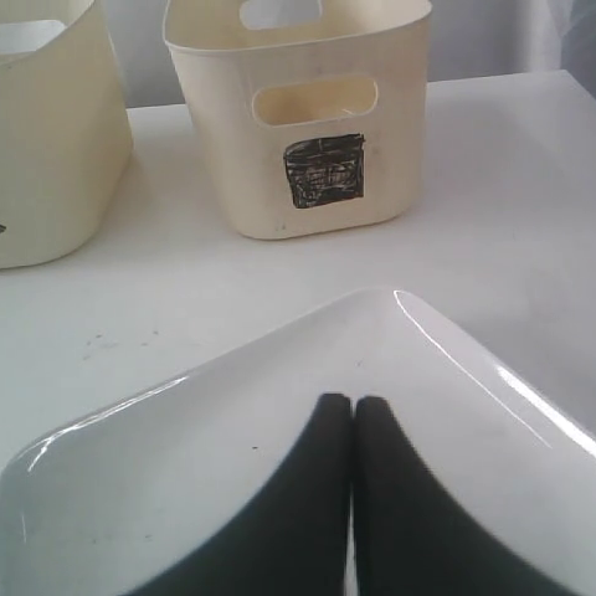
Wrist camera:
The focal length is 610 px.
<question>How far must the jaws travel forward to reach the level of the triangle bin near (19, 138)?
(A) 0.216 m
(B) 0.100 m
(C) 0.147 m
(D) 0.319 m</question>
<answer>D</answer>
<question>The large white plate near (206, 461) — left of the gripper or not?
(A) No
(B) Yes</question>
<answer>B</answer>
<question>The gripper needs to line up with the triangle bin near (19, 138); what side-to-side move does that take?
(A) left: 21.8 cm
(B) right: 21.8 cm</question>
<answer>A</answer>
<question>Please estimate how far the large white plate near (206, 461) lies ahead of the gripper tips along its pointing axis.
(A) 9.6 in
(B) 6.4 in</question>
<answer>B</answer>
